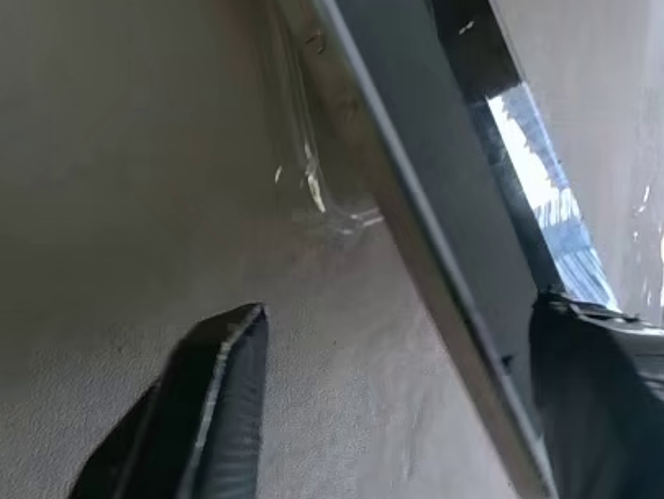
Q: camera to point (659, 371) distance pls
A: Approximately 7.0 centimetres.
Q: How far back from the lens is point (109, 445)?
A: I'd say 7.0 centimetres.
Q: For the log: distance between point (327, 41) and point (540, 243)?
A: Best guess: 6.0 centimetres.
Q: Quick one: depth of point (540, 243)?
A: Somewhere near 12.7 centimetres.
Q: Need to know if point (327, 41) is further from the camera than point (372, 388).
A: no
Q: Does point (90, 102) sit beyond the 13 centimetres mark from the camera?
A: no
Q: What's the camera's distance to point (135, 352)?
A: That's 9.6 centimetres.
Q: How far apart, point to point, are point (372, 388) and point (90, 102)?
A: Approximately 7.4 centimetres.
